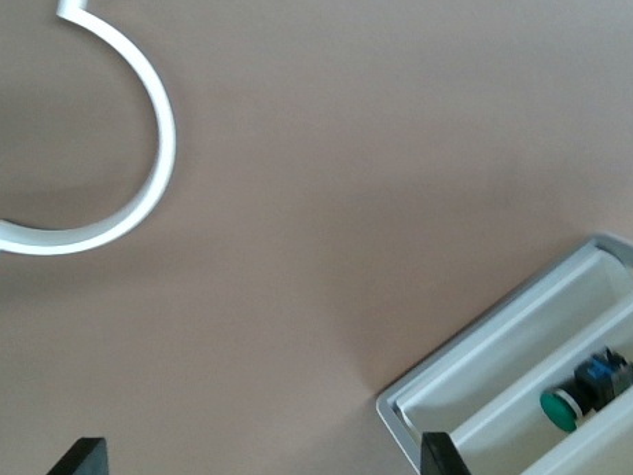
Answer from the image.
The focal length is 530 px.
What is the distance between the cabinet at pixel (606, 452) and the green button at pixel (581, 390), measured point to point?
(A) 2 inches
(B) 3 inches

B

The green button at pixel (581, 390) vs the cabinet at pixel (606, 452), which is nearer the lens?
(A) the green button
(B) the cabinet

B

For this image, determine the depth of point (76, 220).
(A) 24 inches
(B) 15 inches
(C) 40 inches

B

Can you tell how far point (349, 105) is from the camera?
(A) 7 inches
(B) 16 inches
(C) 10 inches
(D) 24 inches

B

